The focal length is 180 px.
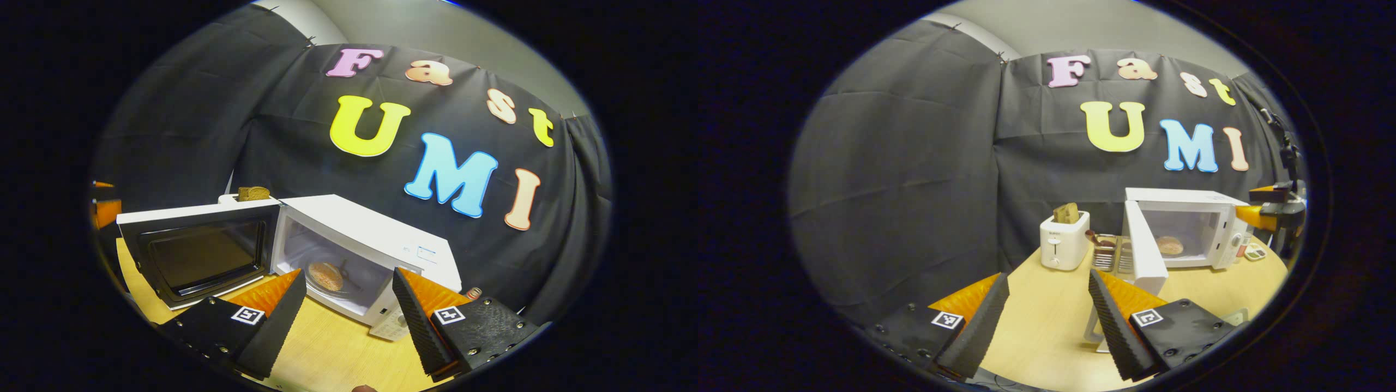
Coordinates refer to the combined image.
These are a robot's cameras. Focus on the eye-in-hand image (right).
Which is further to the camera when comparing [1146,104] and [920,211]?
[1146,104]

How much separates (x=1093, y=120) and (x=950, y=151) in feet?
2.37

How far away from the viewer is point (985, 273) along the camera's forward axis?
2.624 ft

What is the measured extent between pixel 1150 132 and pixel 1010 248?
111.2 cm

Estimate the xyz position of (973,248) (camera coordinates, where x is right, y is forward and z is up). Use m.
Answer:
(-0.354, 0.757, -0.269)

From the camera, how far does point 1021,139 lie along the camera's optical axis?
89.9cm

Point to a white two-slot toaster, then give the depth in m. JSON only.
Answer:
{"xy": [1064, 241], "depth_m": 0.493}

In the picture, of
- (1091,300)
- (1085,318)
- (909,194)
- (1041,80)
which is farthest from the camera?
(1041,80)

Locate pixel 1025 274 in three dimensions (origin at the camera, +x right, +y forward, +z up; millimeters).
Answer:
(-72, 503, -272)

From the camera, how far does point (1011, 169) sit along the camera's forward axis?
92.4 cm

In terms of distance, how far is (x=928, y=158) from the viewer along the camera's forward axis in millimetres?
554

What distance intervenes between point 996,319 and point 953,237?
0.68 meters

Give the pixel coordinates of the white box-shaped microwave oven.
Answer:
(1191,226)

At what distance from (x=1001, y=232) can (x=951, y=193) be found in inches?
17.50

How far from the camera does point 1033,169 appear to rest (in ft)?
3.01

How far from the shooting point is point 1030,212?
95.1 centimetres

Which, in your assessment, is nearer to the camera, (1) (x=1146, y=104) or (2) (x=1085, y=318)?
(2) (x=1085, y=318)

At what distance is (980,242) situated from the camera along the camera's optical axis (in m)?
0.80

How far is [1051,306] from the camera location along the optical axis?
35.3 cm
